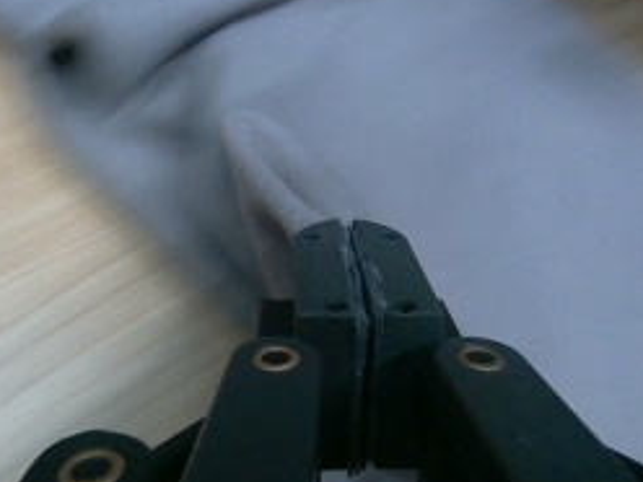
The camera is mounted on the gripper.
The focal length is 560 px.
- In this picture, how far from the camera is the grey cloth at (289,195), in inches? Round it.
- The grey cloth at (289,195) sits about 5 in away.
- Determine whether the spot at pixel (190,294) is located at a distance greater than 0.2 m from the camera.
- No.
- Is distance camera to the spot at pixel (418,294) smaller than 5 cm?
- No.
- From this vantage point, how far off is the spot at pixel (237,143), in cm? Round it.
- I'd say 15 cm.
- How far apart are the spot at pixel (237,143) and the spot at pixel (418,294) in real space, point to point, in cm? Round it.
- 8 cm
